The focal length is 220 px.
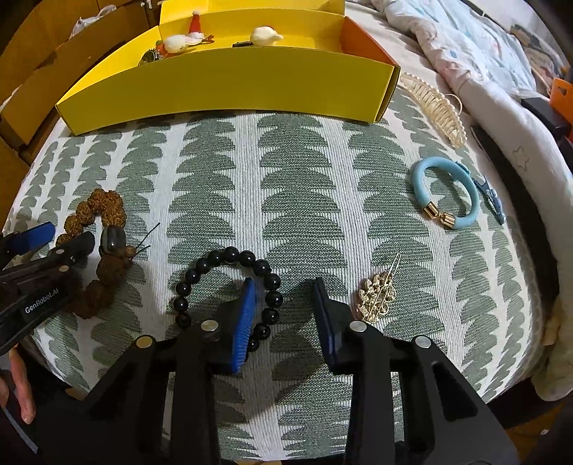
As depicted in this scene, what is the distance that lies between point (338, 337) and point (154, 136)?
204mm

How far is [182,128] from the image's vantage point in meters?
0.163

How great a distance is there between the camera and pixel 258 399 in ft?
0.314

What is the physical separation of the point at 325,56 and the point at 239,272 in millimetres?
145

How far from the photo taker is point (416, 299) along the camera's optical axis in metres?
0.117

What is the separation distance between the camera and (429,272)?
0.122 m

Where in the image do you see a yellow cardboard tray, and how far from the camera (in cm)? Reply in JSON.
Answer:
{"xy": [229, 89], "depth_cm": 13.6}

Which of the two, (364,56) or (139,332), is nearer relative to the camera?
(139,332)

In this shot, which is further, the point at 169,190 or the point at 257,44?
the point at 257,44

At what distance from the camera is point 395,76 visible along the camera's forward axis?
109 mm

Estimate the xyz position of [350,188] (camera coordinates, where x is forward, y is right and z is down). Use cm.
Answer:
(14.0, 4.4, -2.8)

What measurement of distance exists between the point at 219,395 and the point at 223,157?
15.4 centimetres

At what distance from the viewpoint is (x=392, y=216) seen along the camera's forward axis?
13.4cm

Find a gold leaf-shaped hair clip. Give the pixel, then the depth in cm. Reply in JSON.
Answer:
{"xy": [376, 297], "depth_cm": 11.7}

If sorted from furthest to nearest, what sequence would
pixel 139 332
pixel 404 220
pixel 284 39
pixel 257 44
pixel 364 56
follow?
pixel 284 39, pixel 257 44, pixel 364 56, pixel 404 220, pixel 139 332

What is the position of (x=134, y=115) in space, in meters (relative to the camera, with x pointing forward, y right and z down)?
(0.151, -0.138, -0.106)

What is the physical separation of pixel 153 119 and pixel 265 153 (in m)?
0.132

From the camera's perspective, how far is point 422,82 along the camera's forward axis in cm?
17.3

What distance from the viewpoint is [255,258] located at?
0.125m

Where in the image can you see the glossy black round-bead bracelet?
[229, 290]
